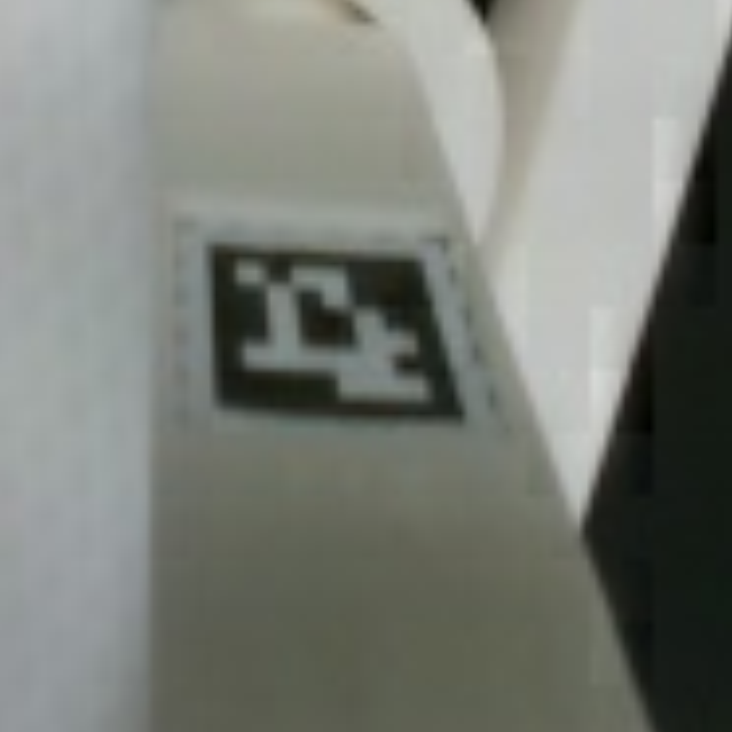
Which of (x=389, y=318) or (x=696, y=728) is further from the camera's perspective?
(x=696, y=728)

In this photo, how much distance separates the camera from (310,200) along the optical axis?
4.80 inches

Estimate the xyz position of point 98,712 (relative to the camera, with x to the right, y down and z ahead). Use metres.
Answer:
(-0.043, 0.031, 0.199)

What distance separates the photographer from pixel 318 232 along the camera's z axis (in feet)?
0.385

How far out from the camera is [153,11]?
174 millimetres

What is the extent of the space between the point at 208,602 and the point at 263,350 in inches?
0.92

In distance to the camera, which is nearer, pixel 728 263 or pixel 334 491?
pixel 334 491

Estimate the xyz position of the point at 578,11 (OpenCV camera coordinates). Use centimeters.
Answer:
(2.7, -2.5, 15.7)

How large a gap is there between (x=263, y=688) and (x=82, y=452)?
0.117 metres

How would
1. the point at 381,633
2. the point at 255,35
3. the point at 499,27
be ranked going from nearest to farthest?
1. the point at 381,633
2. the point at 255,35
3. the point at 499,27

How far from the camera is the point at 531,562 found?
0.088 m

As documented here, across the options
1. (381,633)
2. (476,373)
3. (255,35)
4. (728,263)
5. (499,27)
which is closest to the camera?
(381,633)

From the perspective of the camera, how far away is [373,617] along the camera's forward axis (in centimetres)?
8.2

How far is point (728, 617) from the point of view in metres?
0.214

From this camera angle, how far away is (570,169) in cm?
16.2

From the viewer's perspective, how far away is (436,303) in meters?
0.111

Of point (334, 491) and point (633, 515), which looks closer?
point (334, 491)

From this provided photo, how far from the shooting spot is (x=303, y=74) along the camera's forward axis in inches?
5.63

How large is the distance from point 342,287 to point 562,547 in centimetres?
2.9

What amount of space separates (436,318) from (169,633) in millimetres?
37

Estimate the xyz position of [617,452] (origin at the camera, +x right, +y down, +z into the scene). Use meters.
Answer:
(0.040, 0.008, 0.204)

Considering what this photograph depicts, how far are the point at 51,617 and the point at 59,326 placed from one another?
28 millimetres
